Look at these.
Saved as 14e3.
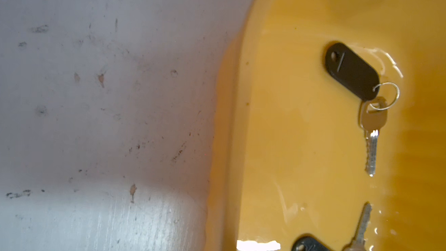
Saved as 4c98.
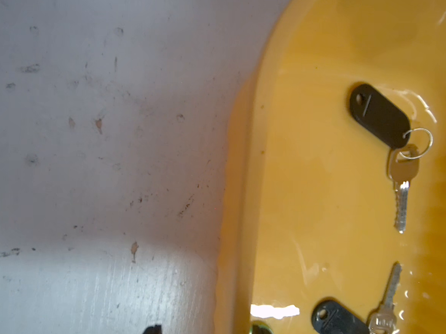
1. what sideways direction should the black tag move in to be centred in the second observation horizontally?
Left.
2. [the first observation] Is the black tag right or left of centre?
Right.
